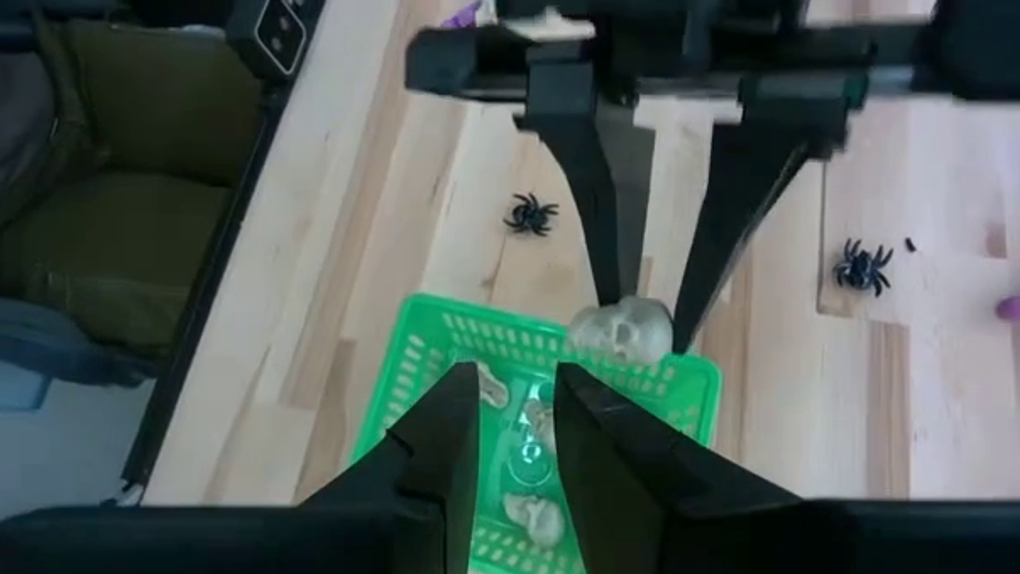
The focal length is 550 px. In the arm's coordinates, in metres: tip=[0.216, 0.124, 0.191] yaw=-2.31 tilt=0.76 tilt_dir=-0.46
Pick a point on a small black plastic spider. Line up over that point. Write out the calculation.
Small black plastic spider: pixel (533, 214)
Going straight down, the gripper lands at: (584, 468)
Gap right in the picture ~ -0.021 m
Gap up in the picture ~ 0.150 m
Picture right, in the arm's axes = (cos(yaw), sin(yaw)) = (cos(-2.31), sin(-2.31)) = (-0.674, -0.739)
Picture up, in the arm's axes = (-sin(yaw), cos(yaw)) = (0.739, -0.674)
Move = gap right * picture right + gap up * picture up = -0.021 * (-0.674, -0.739) + 0.150 * (0.739, -0.674) = (0.125, -0.086) m
New position = tip + move = (0.216, 0.124) + (0.125, -0.086) = (0.341, 0.038) m
Length of the move = sqrt(0.125**2 + (-0.086)**2) = 0.152 m
Lined up to begin with (within 0.02 m)? 0.152 >= 0.02, so no
